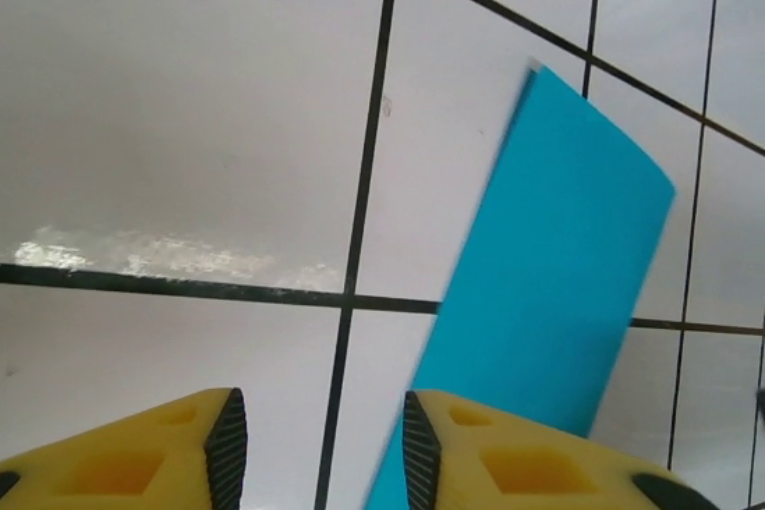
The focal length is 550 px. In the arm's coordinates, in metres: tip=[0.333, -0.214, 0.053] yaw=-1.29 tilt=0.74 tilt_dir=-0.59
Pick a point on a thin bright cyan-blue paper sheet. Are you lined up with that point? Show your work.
Thin bright cyan-blue paper sheet: at (524, 342)
Going straight down, the gripper lands at: (215, 356)
Error right in the image ≈ 0.116 m
Error up in the image ≈ -0.013 m (measured in the arm's xy plane; from this camera angle, the point appears above the landing spot)
Image right, in the arm's axes = (cos(yaw), sin(yaw)) = (cos(-1.29), sin(-1.29)) = (0.277, -0.961)
Image up, in the arm's axes = (-sin(yaw), cos(yaw)) = (0.961, 0.277)
Move = error right × image right + error up × image up = 0.116 × (0.277, -0.961) + (-0.013) × (0.961, 0.277) = (0.020, -0.115) m
Goal = tip + move = (0.333, -0.214) + (0.020, -0.115) = (0.353, -0.329) m
Length of the move = √(0.020² + (-0.115)²) = 0.117 m
Lined up (within 0.02 m)? 0.117 ≥ 0.02, so no
